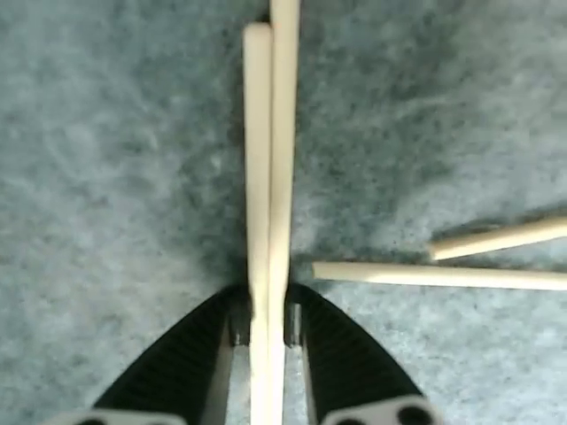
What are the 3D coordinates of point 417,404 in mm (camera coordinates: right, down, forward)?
(24, 37, 77)

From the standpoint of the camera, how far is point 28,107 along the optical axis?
0.343 feet

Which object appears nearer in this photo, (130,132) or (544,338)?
(130,132)

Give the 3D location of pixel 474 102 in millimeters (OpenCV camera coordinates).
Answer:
(47, -29, 104)

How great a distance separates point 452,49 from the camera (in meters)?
0.098

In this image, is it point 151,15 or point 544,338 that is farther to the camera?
point 544,338

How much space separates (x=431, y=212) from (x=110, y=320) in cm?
11.2

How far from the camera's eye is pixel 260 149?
0.351 feet

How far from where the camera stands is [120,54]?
0.099 meters

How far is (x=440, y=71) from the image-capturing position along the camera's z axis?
101 millimetres

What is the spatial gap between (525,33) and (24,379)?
198 millimetres

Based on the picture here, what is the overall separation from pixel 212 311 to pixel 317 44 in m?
0.074

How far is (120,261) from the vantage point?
0.127 meters

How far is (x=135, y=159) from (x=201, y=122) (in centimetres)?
2.2

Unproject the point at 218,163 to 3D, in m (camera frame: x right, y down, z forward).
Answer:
(-0.021, -0.014, 0.113)

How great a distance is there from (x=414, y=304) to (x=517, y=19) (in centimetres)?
8.7

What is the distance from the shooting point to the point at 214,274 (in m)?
0.130

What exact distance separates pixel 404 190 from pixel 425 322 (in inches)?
1.98

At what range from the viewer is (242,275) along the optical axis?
0.129 metres

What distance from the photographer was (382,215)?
0.392ft
